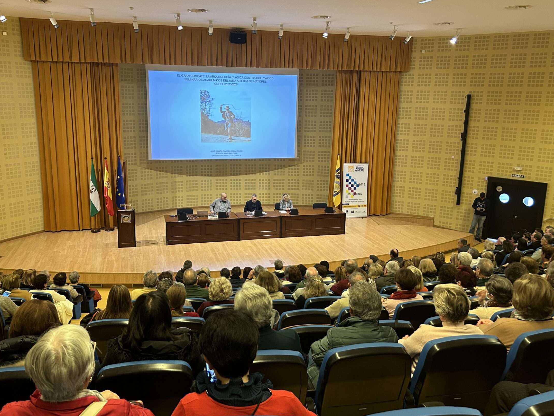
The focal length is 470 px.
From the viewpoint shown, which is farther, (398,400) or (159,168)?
(159,168)

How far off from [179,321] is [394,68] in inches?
422

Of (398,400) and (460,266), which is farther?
(460,266)

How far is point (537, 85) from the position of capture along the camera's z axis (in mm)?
10839

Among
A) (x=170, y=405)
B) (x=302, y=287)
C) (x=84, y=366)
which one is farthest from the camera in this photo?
(x=302, y=287)

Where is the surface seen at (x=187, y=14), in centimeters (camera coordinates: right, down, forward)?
(-174, -374, 895)

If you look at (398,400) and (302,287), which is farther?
(302,287)

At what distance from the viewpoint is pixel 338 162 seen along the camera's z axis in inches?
489

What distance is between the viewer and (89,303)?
6213 mm

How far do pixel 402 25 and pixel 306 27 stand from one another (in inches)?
81.5

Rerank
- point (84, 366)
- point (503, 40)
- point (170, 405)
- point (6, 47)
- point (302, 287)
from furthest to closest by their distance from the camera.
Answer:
point (503, 40), point (6, 47), point (302, 287), point (170, 405), point (84, 366)

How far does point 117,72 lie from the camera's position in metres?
10.7

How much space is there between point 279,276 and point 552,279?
360 centimetres

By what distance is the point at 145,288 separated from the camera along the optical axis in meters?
5.07

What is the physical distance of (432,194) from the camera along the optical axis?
1264 cm

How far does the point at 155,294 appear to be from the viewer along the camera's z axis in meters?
2.51

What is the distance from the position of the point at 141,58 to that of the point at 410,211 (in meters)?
7.99

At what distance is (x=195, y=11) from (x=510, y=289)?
728cm

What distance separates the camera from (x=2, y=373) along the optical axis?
2026 millimetres

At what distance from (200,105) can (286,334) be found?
31.9 ft

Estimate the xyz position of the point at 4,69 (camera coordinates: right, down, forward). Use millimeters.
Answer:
(-5618, -2842, 9420)

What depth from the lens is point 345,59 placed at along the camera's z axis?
11874 mm

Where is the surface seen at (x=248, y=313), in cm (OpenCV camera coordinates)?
(-15, 55, 244)
